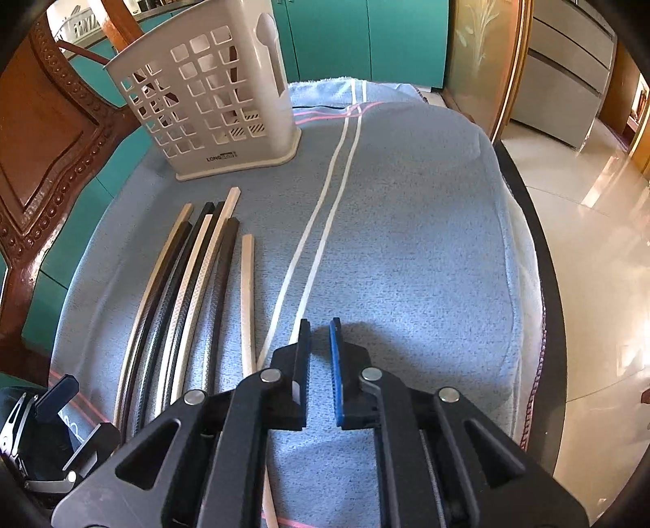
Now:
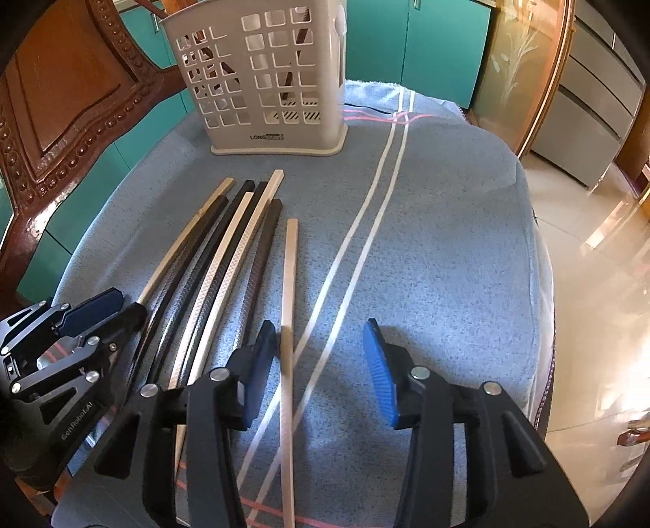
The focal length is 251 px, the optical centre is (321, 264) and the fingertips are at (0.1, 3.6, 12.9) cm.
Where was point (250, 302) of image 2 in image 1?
[214, 320]
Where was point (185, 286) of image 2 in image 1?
[160, 313]
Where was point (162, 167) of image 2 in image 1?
[133, 202]
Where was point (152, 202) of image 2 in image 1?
[128, 237]
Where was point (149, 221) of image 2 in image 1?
[128, 255]
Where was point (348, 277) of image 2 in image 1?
[302, 284]
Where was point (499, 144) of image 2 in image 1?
[458, 119]
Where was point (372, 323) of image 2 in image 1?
[335, 322]
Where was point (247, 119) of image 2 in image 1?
[200, 143]
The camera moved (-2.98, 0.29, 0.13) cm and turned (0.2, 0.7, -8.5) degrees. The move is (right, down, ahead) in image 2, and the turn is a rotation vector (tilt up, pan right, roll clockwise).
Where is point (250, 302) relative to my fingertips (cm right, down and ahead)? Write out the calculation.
In image 1: (214, 320)
Lens distortion: too large to triangulate
Depth ≈ 13.3 cm
Right of the camera ≈ -3.9 cm
Down from the camera ≈ 2.1 cm
From the fingertips = (right, down, depth) − fingertips = (-3.9, 2.1, 13.3) − (0.1, 3.6, 12.9) = (-4.0, -1.5, 0.4) cm
Would closing now pinch that exact spot? maybe
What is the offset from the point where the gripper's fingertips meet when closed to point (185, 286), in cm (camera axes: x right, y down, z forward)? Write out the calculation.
In image 1: (160, 313)
Lens distortion: too large to triangulate
Depth ≈ 14.1 cm
Right of the camera ≈ -8.6 cm
Down from the camera ≈ 1.4 cm
From the fingertips = (right, down, depth) − fingertips = (-8.6, 1.4, 14.1) − (0.1, 3.6, 12.9) = (-8.7, -2.2, 1.2) cm
Would closing now pinch that exact spot? no
